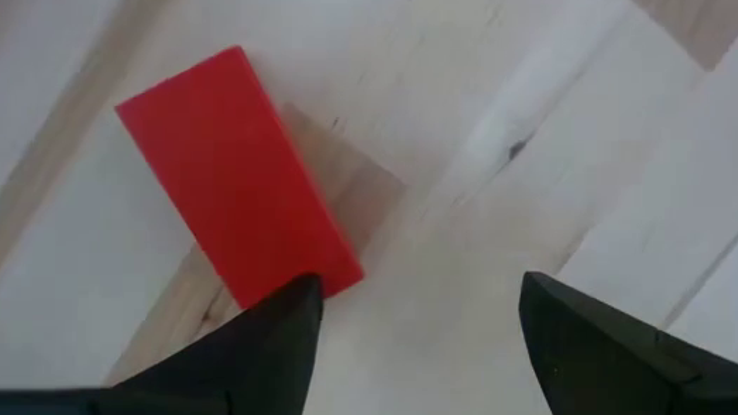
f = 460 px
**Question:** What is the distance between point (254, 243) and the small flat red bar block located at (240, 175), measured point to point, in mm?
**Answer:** About 14 mm

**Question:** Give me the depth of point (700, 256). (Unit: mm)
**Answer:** About 121 mm

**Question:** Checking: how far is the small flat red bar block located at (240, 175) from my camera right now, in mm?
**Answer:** About 92 mm

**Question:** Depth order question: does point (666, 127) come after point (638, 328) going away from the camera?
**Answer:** Yes

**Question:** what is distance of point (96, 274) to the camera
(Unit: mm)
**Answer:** About 105 mm

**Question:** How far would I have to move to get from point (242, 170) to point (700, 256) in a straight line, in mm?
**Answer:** About 122 mm

